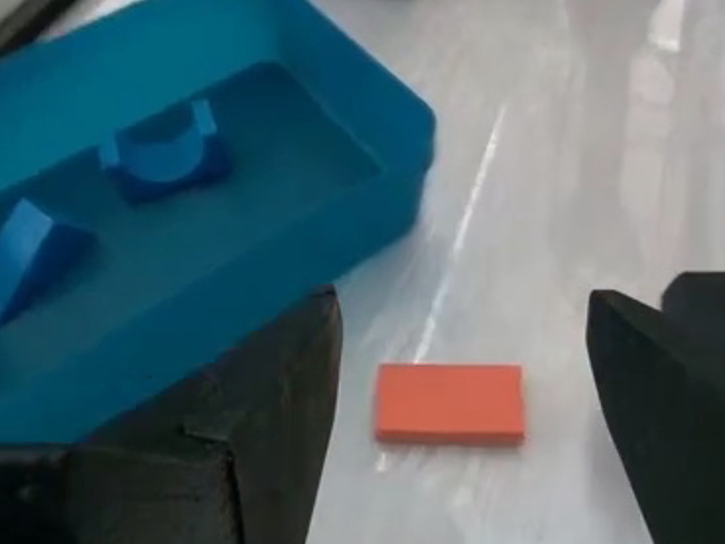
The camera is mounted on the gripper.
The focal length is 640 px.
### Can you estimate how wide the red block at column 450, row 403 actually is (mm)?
Around 32 millimeters

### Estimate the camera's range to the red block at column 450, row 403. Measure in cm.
Around 26.3 centimeters

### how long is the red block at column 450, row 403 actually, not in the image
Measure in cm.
Around 6.1 centimeters

